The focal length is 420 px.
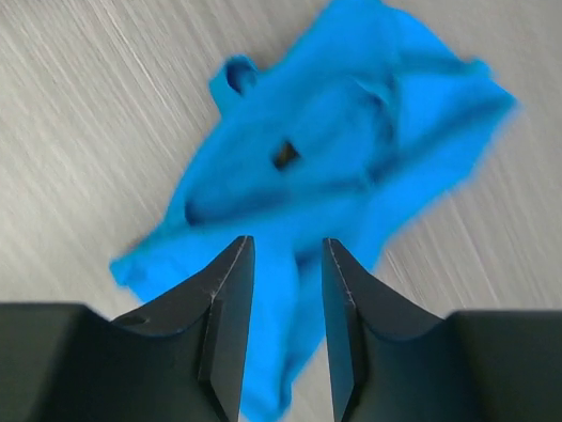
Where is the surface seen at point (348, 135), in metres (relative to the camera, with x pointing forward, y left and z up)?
(0.273, -0.045, 0.050)

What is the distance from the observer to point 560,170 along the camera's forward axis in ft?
1.199

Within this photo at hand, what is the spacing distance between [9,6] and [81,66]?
5.3 centimetres

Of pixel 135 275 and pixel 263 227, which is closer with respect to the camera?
pixel 263 227

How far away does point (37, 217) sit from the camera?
0.968 feet

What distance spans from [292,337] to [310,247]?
0.086 m

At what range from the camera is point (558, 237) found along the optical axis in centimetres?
38.1

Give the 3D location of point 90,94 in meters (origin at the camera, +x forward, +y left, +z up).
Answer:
(0.283, 0.129, 0.079)

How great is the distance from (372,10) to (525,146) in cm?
18.5

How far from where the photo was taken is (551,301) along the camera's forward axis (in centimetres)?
39.5

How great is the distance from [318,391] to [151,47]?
1.009ft

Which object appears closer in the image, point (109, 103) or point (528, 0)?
point (109, 103)

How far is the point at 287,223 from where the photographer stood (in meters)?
0.272

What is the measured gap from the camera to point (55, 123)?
28.4cm

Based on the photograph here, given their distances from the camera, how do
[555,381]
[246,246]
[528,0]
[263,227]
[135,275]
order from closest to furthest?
[555,381] → [246,246] → [263,227] → [135,275] → [528,0]

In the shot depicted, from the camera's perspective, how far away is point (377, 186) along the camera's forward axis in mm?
278

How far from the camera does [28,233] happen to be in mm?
296

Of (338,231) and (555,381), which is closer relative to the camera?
(555,381)

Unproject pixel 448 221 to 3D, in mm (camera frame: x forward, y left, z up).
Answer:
(355, -144, -9)

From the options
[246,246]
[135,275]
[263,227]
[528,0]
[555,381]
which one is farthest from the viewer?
[528,0]

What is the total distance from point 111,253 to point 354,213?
0.178 metres

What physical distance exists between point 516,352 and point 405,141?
26.8cm

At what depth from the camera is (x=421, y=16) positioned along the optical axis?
313mm
